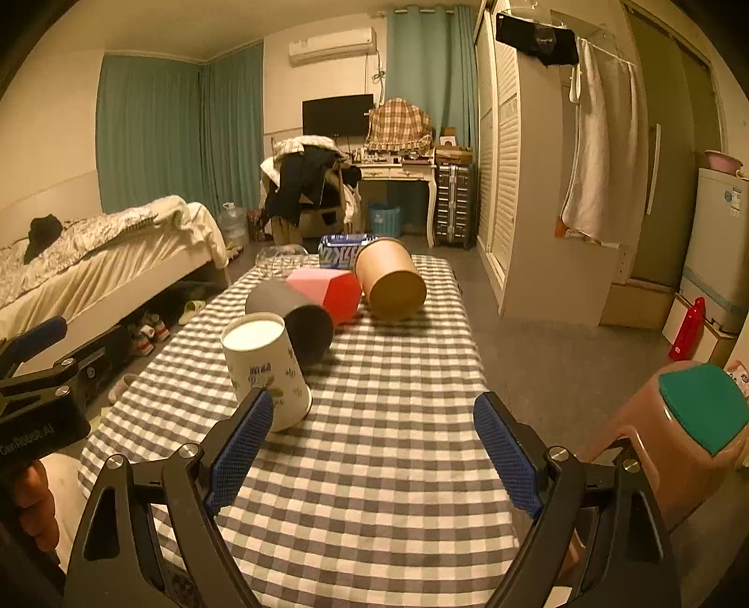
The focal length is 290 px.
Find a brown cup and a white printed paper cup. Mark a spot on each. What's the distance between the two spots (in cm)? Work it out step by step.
Brown cup: at (393, 285), depth ≈ 34.0 cm
White printed paper cup: at (258, 351), depth ≈ 19.2 cm
Difference in the image plane ≈ 12.0 cm
Depth difference = 34.0 − 19.2 = 14.8 cm
Straight-line distance = √(difference in the image plane² + depth difference²) = √(12.0² + 14.8²) = 19.1 cm
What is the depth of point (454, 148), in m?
2.086
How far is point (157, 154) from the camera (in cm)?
209.3
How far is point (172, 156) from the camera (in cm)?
230.7
